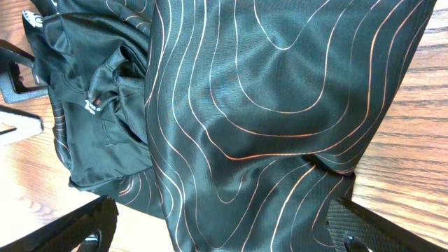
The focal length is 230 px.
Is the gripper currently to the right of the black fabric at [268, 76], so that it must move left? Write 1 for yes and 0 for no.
0
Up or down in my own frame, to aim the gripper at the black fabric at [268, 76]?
To aim directly at the black fabric at [268, 76], the end effector must shift, in its own frame, up.
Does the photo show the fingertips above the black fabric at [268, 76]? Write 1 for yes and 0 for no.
0.
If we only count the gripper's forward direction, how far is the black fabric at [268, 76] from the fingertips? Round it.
In the gripper's forward direction, the gap from the tips to the black fabric at [268, 76] measures 6 cm.
